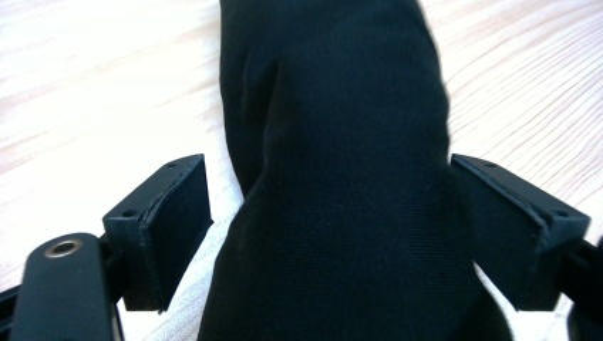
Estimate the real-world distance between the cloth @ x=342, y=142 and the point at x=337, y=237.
Approx. 3.0 centimeters

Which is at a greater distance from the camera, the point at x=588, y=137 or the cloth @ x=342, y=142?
The point at x=588, y=137

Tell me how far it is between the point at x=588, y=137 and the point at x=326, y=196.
Approx. 17.3 centimeters

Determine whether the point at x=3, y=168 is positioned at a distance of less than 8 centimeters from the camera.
No

